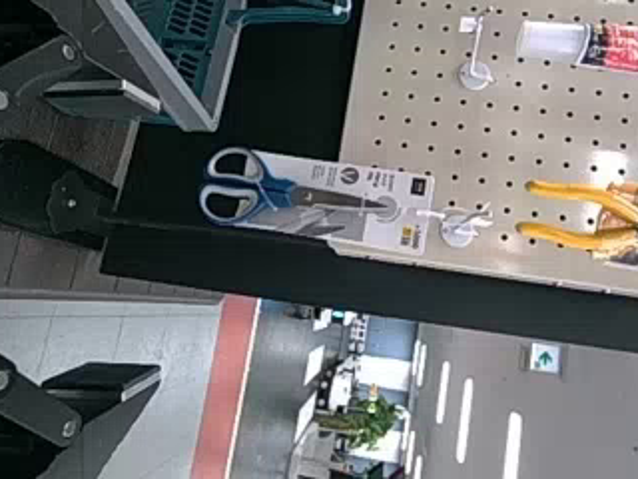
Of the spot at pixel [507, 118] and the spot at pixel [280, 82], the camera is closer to the spot at pixel [507, 118].
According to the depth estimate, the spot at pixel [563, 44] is 0.425 m from the camera.
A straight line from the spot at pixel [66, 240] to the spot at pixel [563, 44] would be 0.558 m long.
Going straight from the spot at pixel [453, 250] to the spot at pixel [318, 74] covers 0.268 m.
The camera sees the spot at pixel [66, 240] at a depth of 0.477 m.
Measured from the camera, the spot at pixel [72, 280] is 0.504 m away.
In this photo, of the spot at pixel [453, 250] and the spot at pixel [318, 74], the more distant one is the spot at pixel [318, 74].
